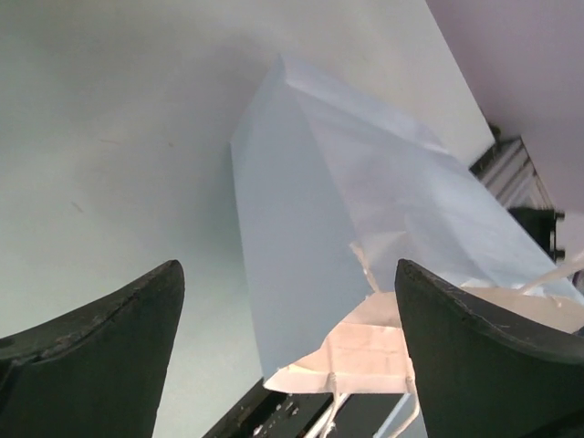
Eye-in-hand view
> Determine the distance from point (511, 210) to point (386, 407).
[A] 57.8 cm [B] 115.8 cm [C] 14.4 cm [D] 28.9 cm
D
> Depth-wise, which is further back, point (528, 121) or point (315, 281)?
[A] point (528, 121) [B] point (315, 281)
A
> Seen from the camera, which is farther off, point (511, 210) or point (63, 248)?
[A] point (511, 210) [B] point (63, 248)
A
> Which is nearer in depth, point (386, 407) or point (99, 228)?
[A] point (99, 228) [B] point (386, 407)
A
